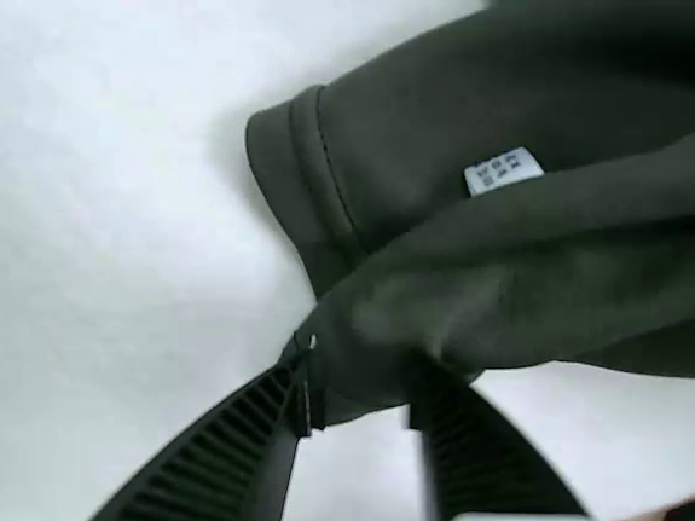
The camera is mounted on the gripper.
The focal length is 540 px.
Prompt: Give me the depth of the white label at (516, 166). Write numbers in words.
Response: Thirteen centimetres.

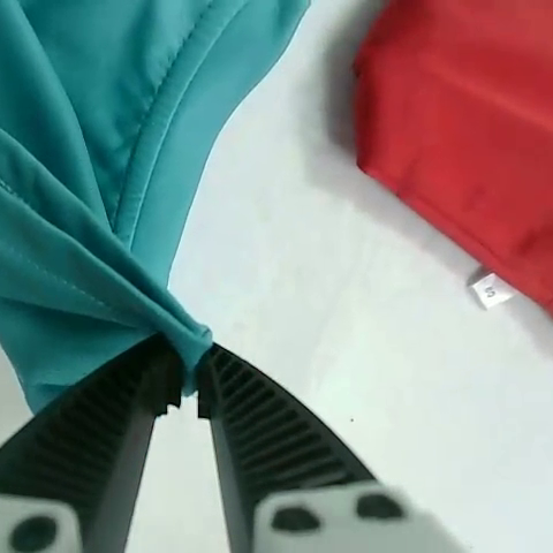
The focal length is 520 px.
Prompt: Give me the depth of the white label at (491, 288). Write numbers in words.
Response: Twenty-one centimetres.

